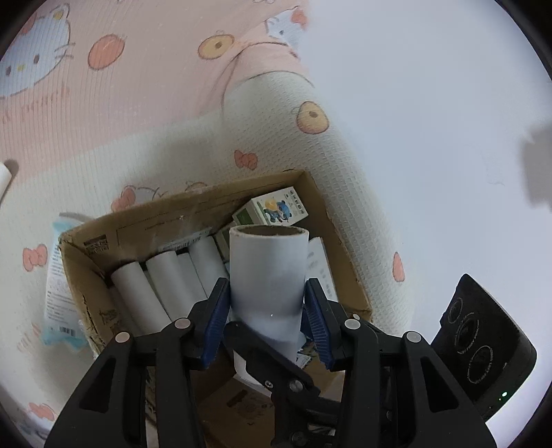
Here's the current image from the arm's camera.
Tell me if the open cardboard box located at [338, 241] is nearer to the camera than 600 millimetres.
yes
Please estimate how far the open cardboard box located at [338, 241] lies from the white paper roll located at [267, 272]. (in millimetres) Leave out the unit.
208
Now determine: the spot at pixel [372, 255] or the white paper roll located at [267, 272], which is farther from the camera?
spot at pixel [372, 255]
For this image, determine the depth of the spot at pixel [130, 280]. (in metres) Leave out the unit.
0.195
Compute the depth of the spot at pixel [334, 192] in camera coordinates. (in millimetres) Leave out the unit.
279
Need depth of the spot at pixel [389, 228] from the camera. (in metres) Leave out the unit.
0.290
